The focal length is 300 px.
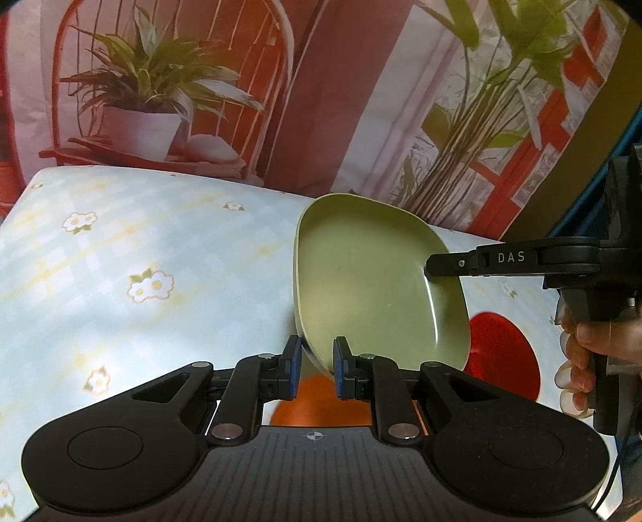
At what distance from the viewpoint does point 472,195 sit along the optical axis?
1.601 ft

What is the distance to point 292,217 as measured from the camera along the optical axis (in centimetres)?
37.7

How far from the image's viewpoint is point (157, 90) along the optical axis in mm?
333

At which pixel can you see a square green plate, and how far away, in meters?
(361, 273), 0.218 meters

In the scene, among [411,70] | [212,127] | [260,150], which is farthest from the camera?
[260,150]

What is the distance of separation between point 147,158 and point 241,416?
481mm

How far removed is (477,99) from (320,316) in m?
0.416

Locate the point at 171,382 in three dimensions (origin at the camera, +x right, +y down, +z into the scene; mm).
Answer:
(-44, 35, 82)

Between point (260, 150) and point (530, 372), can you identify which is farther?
point (260, 150)

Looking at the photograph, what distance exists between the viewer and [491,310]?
378mm

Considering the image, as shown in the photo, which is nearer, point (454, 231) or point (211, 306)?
point (211, 306)

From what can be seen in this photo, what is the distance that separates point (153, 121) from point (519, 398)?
0.502m

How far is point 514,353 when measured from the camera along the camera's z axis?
0.911 feet

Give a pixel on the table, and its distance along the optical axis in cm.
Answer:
(120,249), 26.4 cm

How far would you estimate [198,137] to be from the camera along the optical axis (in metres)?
0.404

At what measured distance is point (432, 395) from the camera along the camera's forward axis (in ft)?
0.258

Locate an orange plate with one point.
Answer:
(313, 406)

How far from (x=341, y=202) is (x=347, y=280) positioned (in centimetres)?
6.0

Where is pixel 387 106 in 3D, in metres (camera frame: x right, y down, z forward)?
(0.107, -0.240, 0.383)

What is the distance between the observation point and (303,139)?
1.405 ft
